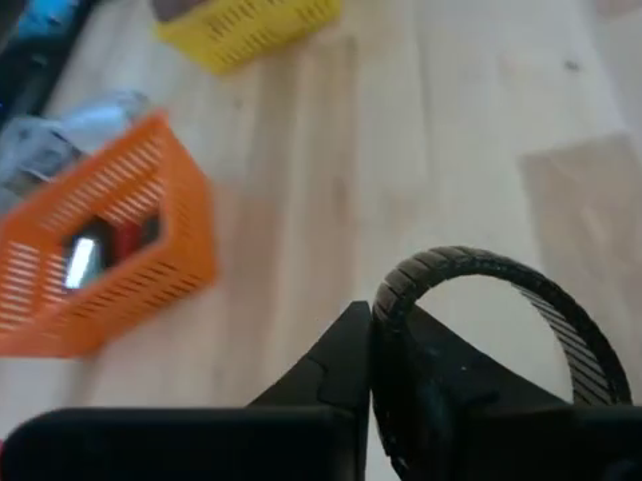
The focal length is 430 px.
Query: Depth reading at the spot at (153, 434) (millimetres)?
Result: approx. 35 millimeters
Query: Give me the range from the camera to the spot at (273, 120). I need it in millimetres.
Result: approx. 315 millimeters
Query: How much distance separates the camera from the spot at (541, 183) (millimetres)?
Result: approx. 198 millimeters
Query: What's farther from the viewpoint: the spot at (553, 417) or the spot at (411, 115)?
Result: the spot at (411, 115)
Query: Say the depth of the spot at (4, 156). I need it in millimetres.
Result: approx. 384 millimeters
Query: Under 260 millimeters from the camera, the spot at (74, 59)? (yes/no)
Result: no
